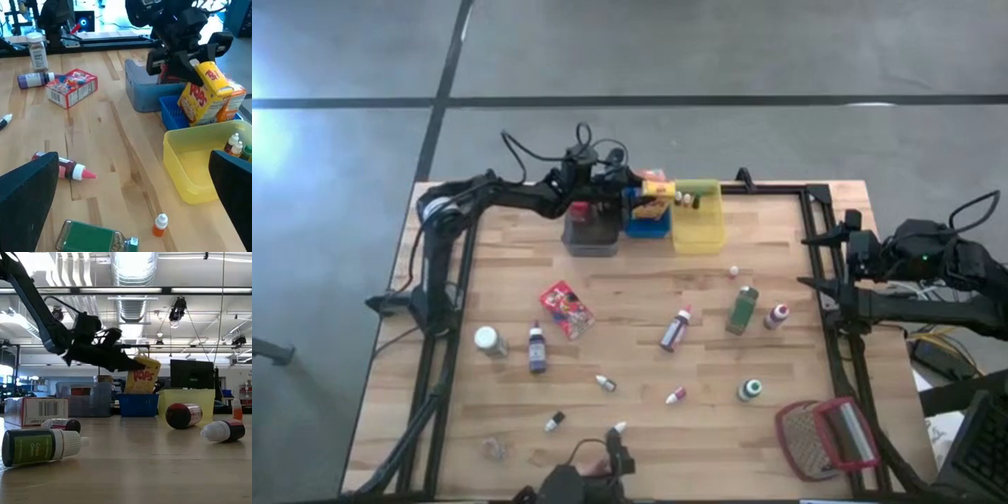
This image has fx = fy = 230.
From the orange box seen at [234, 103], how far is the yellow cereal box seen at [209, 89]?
They're about 7 cm apart.

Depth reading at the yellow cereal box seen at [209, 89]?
Somewhere near 42 cm.

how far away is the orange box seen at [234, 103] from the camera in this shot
It's roughly 45 cm from the lens.

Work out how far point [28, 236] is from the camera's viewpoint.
Its depth is about 8 cm.

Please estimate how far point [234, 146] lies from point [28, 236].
Around 45 cm, point to point.

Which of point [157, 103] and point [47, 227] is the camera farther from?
The more distant is point [157, 103].

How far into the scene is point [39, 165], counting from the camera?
Looks like 9 cm.

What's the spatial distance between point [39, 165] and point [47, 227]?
Looks like 30 cm.

